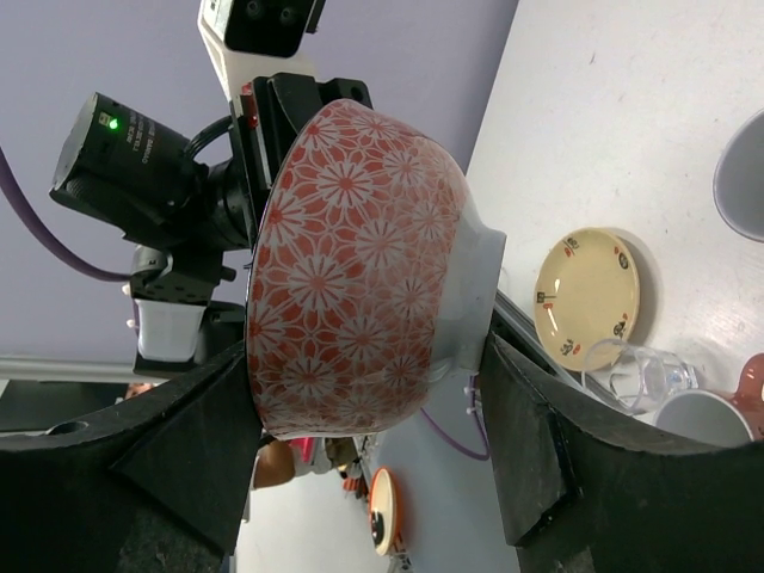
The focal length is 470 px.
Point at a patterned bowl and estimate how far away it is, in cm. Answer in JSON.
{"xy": [377, 259], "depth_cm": 11.3}
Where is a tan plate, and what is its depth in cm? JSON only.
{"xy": [587, 285], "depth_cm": 50.4}
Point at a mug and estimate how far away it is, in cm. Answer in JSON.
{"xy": [718, 418], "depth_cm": 28.9}
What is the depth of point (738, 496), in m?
0.04
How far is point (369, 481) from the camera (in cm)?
108.5
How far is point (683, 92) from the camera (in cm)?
42.6
